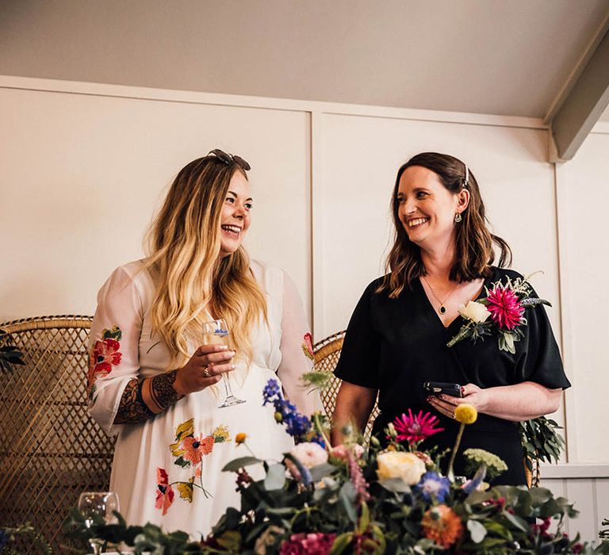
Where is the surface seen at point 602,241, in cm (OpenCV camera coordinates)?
(134, -16, 352)

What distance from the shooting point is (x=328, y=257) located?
3258 mm

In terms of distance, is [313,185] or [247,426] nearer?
[247,426]

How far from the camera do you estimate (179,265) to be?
219cm

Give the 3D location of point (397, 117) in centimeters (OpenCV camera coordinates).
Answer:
(40, -69, 340)

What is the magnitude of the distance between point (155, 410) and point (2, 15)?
1.72 meters

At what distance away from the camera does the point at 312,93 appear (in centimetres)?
328

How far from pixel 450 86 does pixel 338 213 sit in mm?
727

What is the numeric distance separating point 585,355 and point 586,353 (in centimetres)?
1

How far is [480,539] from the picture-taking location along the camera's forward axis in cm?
100

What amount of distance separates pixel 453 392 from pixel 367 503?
0.79 m

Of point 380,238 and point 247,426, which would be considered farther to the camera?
point 380,238

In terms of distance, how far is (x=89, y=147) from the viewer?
3.10m

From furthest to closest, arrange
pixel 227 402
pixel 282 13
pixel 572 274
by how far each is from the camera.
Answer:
pixel 572 274, pixel 282 13, pixel 227 402

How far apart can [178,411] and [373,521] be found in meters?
1.12

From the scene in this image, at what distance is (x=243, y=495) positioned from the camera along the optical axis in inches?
42.3

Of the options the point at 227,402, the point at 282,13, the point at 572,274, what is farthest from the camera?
the point at 572,274

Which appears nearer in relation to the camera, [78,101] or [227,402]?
[227,402]

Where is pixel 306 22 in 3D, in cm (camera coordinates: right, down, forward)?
(1, -97, 299)

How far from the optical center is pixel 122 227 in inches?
122

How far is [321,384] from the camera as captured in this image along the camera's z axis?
113 cm

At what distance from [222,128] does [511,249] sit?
53.5 inches

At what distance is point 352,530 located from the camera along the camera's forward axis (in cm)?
100
